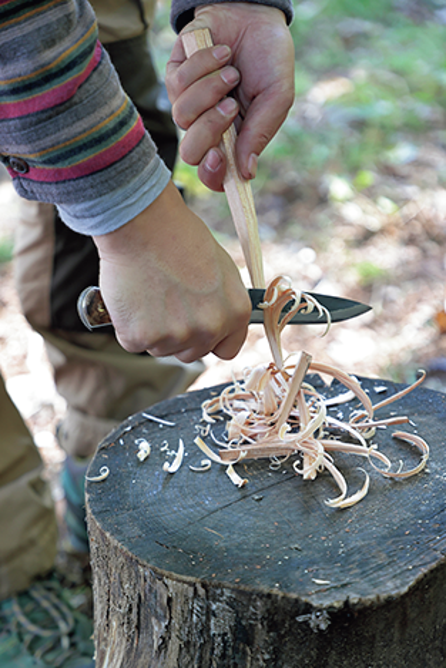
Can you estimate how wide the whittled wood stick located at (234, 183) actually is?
0.7 inches
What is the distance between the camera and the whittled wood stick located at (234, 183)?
28.8 inches
